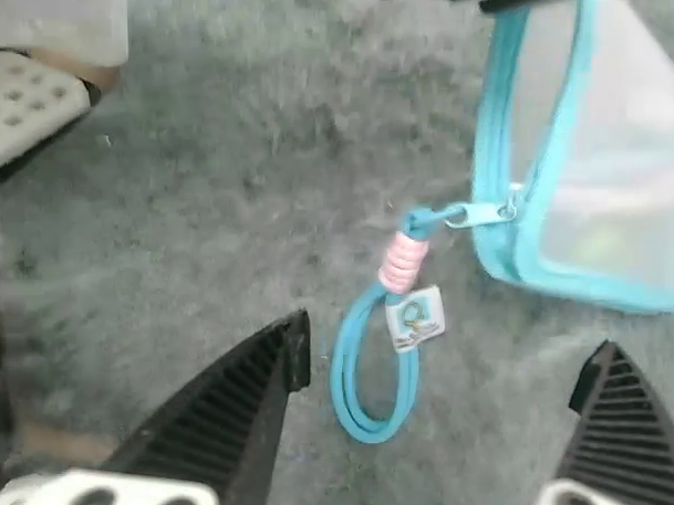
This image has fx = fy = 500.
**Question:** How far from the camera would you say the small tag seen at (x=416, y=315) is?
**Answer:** 10.1 in

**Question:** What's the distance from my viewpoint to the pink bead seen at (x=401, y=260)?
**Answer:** 9.1 in

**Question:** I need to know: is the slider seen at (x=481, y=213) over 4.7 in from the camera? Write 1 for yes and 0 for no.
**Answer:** 1

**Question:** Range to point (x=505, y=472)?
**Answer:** 10.3 in

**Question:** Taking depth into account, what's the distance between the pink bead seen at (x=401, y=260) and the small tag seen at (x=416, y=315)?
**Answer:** 1.5 in

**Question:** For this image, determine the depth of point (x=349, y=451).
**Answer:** 9.5 in

